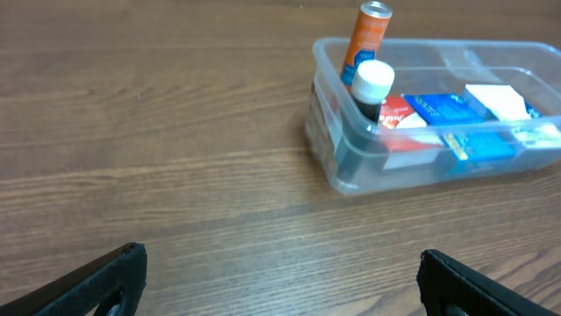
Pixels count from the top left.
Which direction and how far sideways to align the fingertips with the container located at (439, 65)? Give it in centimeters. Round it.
19 right
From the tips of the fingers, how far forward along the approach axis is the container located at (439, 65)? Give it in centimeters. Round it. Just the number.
28
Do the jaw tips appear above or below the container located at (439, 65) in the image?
below
